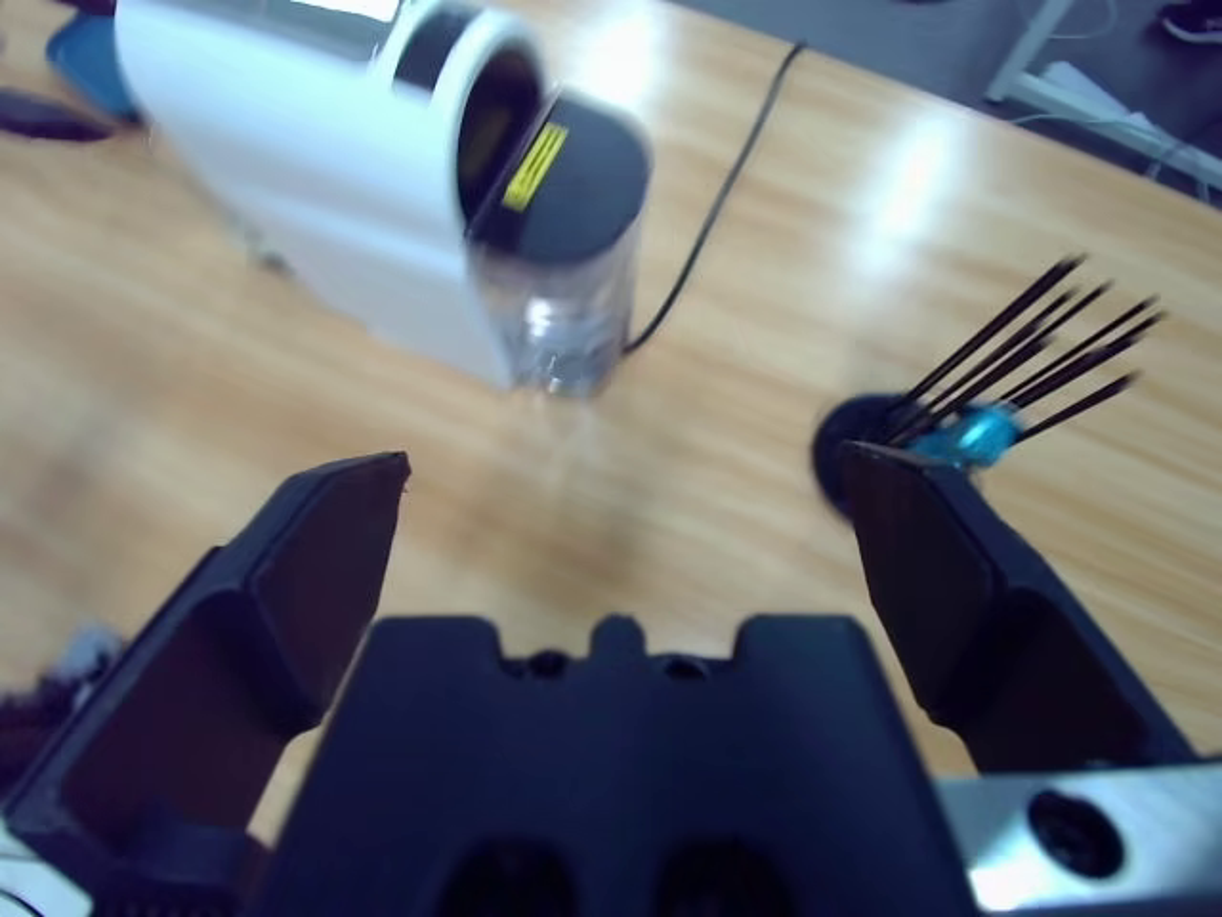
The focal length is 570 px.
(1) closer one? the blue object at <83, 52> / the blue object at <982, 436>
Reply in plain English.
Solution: The closer one is the blue object at <982, 436>.
